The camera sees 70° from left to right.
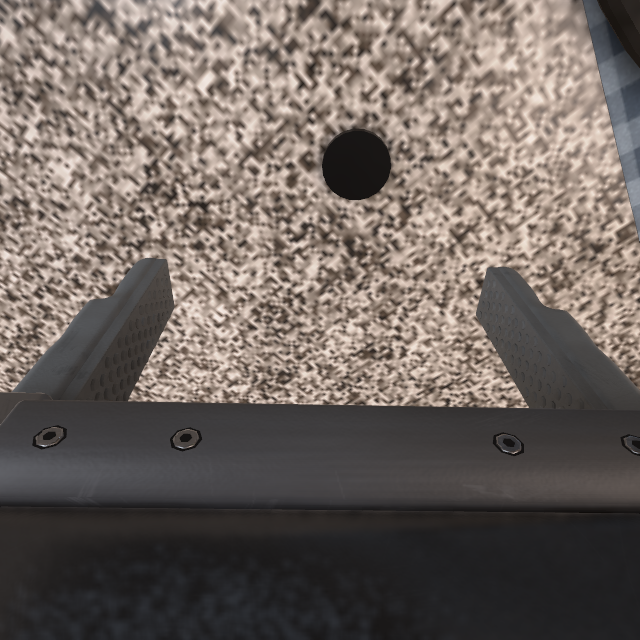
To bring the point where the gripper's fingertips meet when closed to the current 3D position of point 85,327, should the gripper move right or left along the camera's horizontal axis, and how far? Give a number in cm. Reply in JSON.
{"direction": "left", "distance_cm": 6.3}

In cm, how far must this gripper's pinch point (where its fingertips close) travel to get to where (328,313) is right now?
30.0

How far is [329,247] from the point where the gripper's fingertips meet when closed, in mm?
264

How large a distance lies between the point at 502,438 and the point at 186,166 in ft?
1.220

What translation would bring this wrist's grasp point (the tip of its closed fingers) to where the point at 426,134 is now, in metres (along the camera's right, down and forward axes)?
(0.082, -0.135, 0.197)

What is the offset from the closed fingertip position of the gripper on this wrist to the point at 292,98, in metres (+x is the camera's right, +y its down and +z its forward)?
(-0.024, -0.158, 0.186)

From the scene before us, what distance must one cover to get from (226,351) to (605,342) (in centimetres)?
39.8

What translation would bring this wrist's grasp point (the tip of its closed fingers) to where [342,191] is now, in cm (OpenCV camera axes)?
(1.6, -9.6, 21.8)

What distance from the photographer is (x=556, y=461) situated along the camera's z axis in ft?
0.227

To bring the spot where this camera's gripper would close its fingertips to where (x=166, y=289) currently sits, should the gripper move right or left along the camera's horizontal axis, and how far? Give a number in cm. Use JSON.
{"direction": "left", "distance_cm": 5.5}

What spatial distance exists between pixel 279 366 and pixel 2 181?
0.309 metres

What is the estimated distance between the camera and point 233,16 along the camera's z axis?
32.1 centimetres

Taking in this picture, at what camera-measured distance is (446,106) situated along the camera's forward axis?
34.9 centimetres

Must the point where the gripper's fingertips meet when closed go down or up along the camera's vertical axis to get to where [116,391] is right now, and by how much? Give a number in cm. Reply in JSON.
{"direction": "down", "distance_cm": 3.0}

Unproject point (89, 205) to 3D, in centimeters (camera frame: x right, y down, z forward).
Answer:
(-20.6, -10.2, 40.7)

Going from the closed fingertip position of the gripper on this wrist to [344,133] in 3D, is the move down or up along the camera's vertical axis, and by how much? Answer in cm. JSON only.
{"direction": "up", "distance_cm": 13.4}

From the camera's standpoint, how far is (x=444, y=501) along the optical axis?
0.063 m

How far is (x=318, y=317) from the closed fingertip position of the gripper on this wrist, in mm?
304

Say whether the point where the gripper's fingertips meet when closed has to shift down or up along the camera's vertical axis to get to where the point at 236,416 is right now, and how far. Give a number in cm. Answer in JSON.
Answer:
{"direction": "down", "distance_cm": 2.8}

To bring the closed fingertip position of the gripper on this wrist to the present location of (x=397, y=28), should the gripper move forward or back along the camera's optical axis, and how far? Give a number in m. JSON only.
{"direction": "forward", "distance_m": 0.158}
